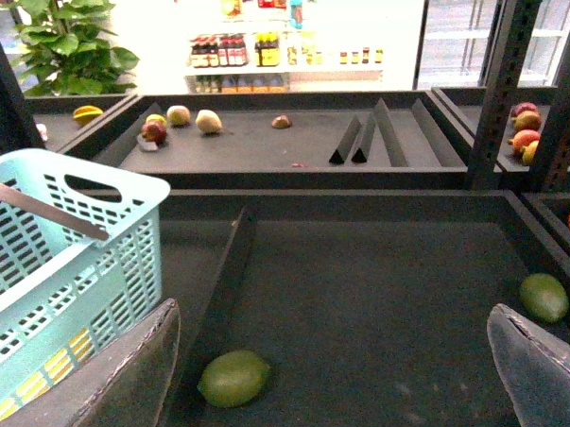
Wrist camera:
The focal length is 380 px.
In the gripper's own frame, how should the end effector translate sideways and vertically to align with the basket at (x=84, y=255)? 226 millimeters left, then 137 millimeters down.
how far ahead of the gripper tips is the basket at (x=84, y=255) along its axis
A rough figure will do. Roughly 233 millimeters.
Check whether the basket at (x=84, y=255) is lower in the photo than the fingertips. No.
